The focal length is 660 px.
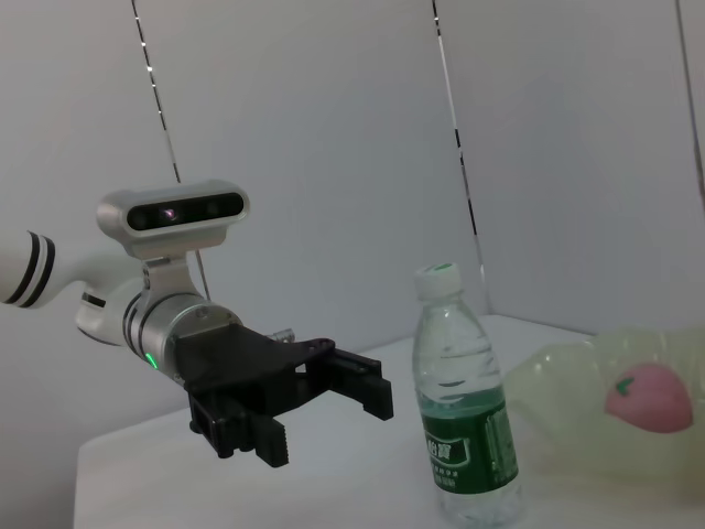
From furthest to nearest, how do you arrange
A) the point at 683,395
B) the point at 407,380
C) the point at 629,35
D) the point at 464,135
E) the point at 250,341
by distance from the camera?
the point at 464,135 → the point at 407,380 → the point at 629,35 → the point at 683,395 → the point at 250,341

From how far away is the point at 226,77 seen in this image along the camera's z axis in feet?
2.739

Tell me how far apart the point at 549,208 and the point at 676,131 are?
0.677ft

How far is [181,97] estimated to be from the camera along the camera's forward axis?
2.688 ft

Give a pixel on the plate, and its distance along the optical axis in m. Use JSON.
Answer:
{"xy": [556, 386], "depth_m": 0.576}

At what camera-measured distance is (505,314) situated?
0.955 meters

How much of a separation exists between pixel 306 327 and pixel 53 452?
342 mm

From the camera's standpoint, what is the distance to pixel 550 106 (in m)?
0.764

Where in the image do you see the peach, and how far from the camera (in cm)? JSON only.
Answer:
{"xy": [650, 400], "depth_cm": 50.8}

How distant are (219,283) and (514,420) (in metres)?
0.436

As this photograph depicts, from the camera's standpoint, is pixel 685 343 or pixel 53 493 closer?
pixel 685 343

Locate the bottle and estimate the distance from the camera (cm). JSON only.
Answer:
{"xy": [468, 419], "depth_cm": 43.6}

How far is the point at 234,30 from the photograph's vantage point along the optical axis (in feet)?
2.731

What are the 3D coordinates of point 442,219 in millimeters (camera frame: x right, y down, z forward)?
(118, -66, 954)

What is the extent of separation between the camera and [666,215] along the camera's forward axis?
2.150 feet

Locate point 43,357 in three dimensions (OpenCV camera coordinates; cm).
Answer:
(-37.6, 10.9, 80.0)

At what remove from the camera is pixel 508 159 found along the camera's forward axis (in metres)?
0.857

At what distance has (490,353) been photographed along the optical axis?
445 mm

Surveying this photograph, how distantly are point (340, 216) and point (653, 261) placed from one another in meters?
0.397

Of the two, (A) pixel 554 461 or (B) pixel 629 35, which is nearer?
(A) pixel 554 461
